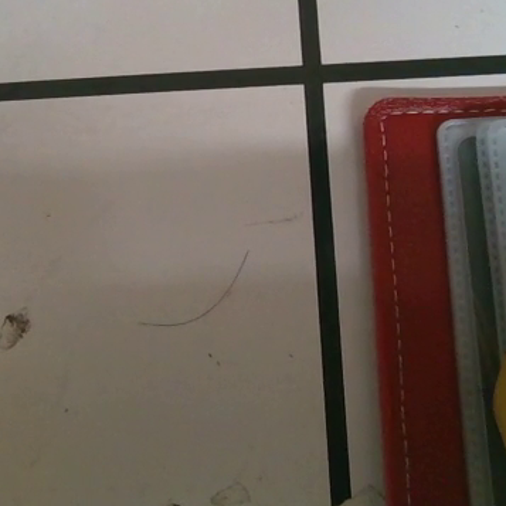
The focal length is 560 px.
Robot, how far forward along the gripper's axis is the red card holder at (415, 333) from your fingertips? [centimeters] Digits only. 1.2
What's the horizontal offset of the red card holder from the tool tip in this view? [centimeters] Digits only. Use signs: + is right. 3.7
